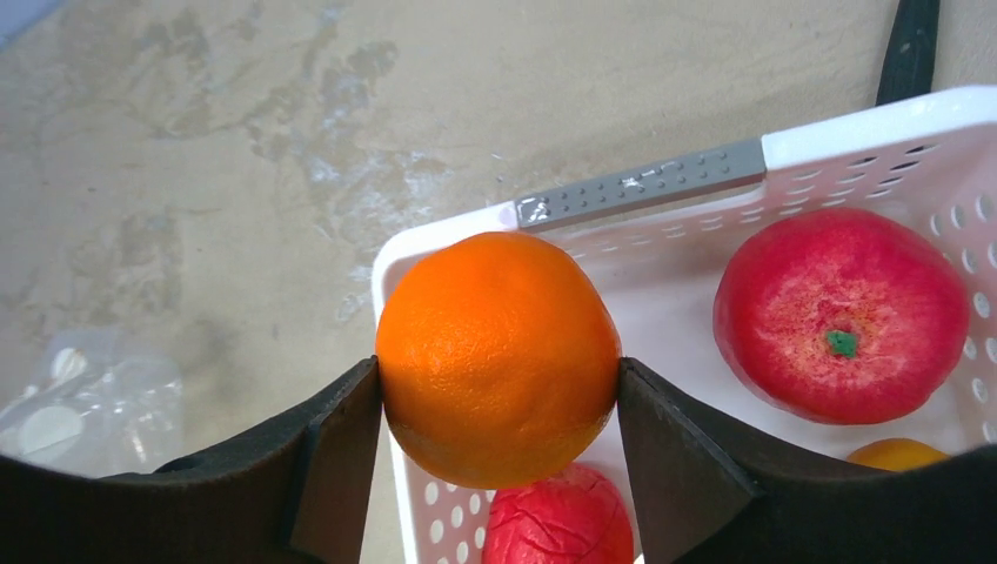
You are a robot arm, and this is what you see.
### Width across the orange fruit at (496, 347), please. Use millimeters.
The estimated width of the orange fruit at (496, 347) is 67 millimeters.

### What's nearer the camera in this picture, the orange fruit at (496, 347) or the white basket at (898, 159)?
For the orange fruit at (496, 347) versus the white basket at (898, 159), closer to the camera is the orange fruit.

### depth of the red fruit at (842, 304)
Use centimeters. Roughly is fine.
Looking through the camera, the red fruit at (842, 304) is about 15 centimeters away.

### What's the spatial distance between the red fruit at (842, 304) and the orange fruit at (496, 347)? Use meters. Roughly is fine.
Between the red fruit at (842, 304) and the orange fruit at (496, 347), the distance is 0.10 meters.

